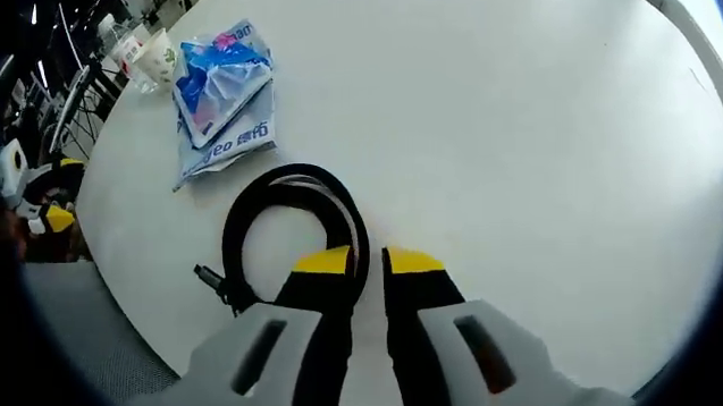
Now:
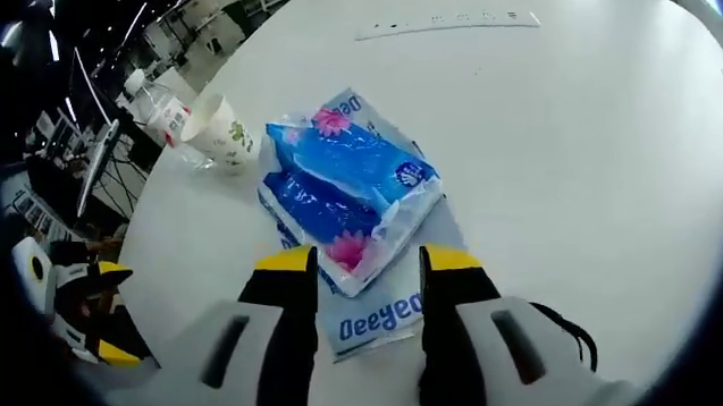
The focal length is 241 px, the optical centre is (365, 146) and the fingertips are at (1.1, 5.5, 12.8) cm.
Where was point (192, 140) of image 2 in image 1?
[137, 60]
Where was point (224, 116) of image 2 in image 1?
[161, 43]
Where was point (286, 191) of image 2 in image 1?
[187, 88]
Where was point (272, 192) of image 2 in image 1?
[180, 90]
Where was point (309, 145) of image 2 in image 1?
[206, 57]
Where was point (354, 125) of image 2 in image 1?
[237, 42]
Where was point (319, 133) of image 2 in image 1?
[216, 49]
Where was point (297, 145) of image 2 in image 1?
[200, 57]
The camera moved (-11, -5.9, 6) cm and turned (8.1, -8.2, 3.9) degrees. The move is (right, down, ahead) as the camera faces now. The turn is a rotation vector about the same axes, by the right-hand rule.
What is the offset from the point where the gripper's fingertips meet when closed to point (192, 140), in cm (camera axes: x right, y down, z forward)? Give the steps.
In image 1: (137, 60)
Lens distortion: too large to triangulate
Depth by eye ≈ 20.0 cm
Right of the camera ≈ -17.8 cm
Down from the camera ≈ -0.7 cm
Offset = (right, down, depth) - fingertips = (-17.8, -0.7, 20.0) - (1.1, 5.5, 12.8) = (-18.9, -6.2, 7.2) cm
Between the fingers? no
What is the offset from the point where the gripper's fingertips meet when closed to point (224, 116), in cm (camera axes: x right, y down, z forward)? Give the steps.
In image 1: (161, 43)
Lens distortion: too large to triangulate
Depth by eye ≈ 21.6 cm
Right of the camera ≈ -14.6 cm
Down from the camera ≈ -3.1 cm
Offset = (right, down, depth) - fingertips = (-14.6, -3.1, 21.6) - (1.1, 5.5, 12.8) = (-15.7, -8.6, 8.8) cm
Between the fingers? no
